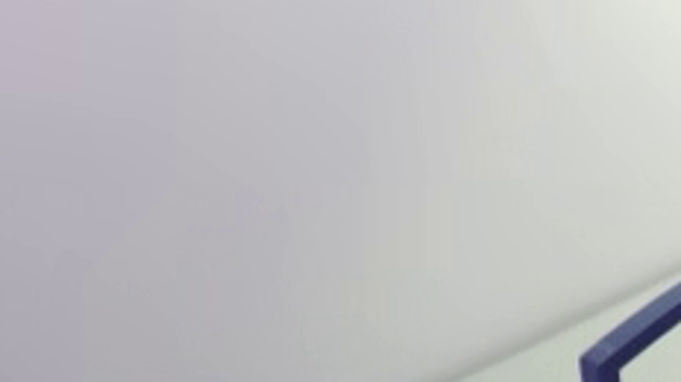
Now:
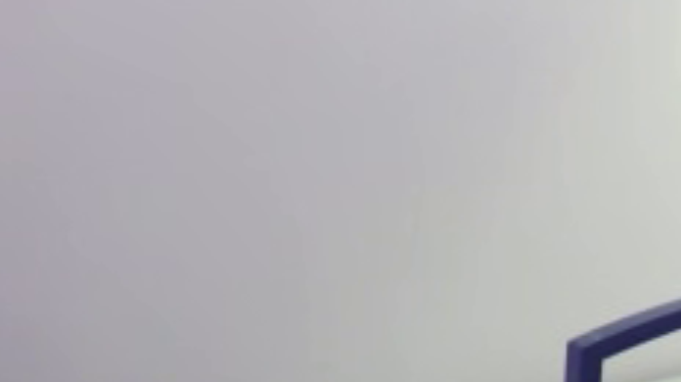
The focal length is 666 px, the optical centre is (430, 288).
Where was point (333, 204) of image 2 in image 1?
[273, 207]
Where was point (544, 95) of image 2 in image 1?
[460, 47]
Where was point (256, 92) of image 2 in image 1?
[169, 113]
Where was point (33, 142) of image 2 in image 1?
out of view
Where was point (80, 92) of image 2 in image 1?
out of view
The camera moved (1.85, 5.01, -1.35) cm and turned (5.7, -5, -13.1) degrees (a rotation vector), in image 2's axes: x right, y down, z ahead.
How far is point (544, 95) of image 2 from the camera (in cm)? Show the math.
Match in image 1: (460, 47)
Lens distortion: too large to triangulate
Depth by eye ≈ 82.1 cm
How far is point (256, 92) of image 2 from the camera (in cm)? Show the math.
Match in image 1: (169, 113)
Lens distortion: too large to triangulate
Depth by eye ≈ 74.6 cm
